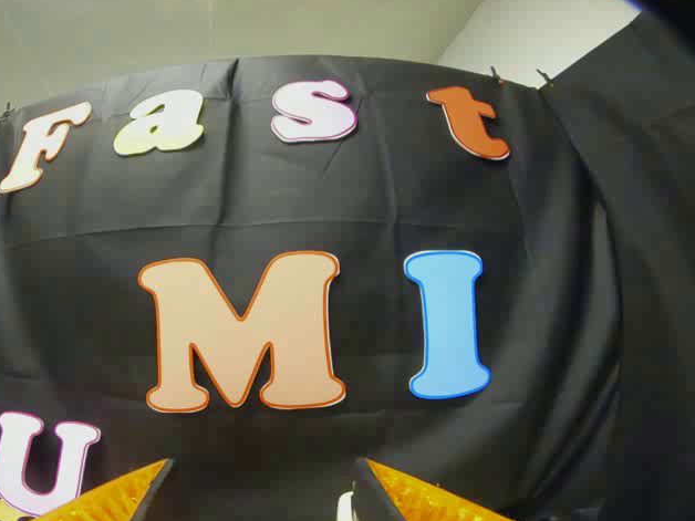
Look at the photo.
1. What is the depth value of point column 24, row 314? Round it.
approximately 54 cm
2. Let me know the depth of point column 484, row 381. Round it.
approximately 61 cm
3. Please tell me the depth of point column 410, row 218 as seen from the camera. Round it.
approximately 72 cm
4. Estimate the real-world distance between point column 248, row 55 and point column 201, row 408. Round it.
approximately 121 cm
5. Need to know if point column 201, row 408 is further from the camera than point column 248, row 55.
no
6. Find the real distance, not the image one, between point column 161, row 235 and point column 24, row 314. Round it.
approximately 39 cm
